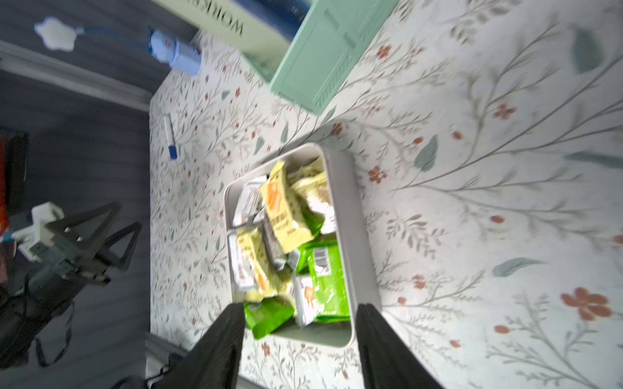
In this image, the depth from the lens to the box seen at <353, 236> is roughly 23 cm.
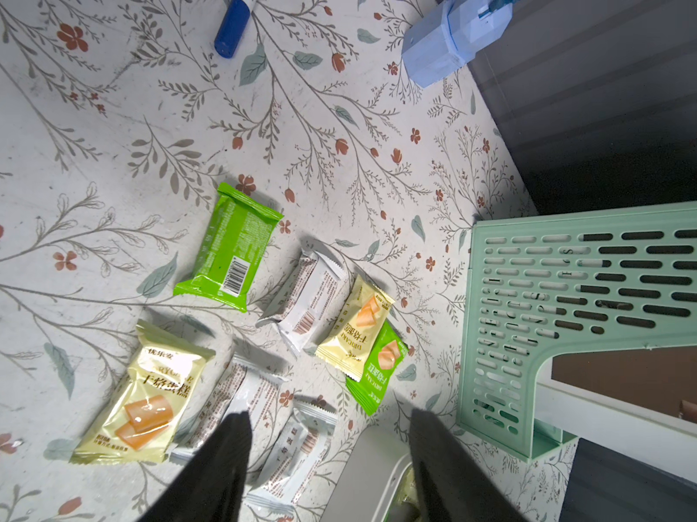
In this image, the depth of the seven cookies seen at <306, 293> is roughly 24 cm.
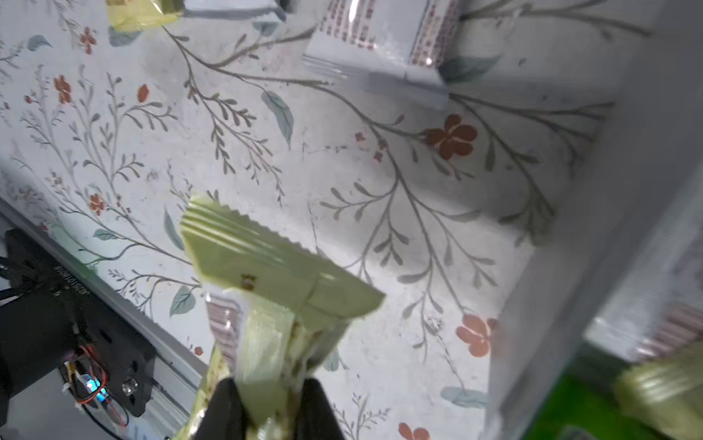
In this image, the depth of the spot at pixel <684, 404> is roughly 12 cm.
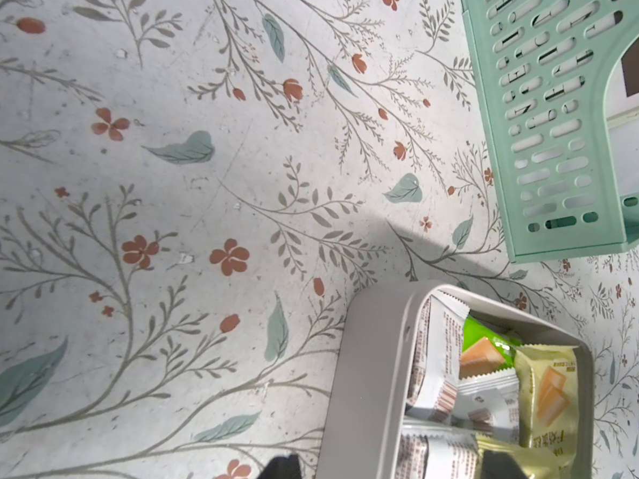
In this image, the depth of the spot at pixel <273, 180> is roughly 20 cm.
